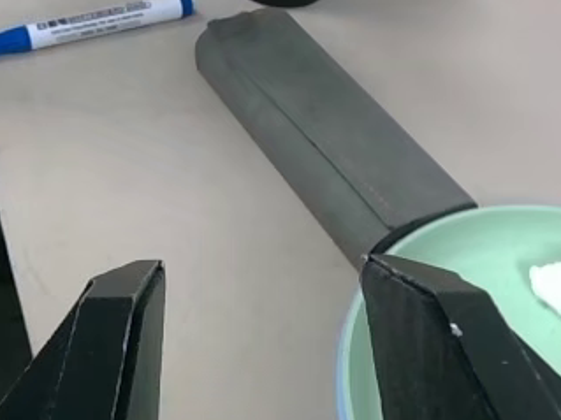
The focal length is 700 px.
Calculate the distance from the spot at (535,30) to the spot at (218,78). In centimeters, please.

18.7

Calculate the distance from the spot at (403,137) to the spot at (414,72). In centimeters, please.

8.0

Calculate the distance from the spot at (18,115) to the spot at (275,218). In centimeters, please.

12.0

